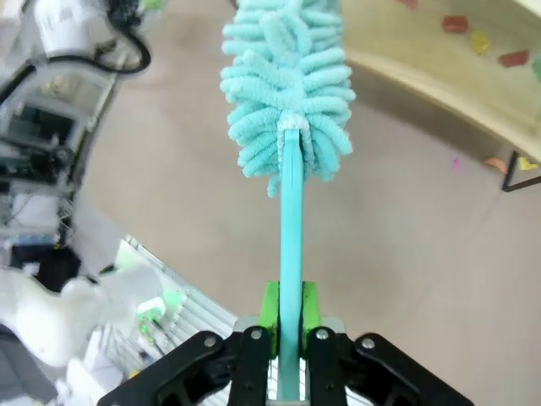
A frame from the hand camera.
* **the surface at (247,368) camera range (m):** 0.088
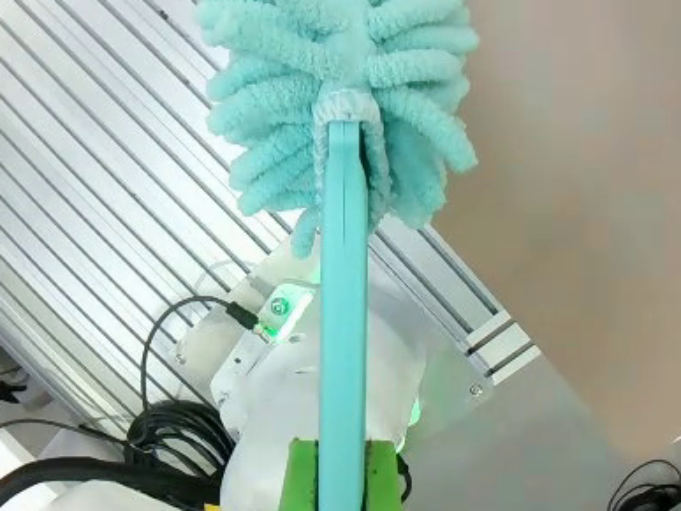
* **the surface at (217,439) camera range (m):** 0.642
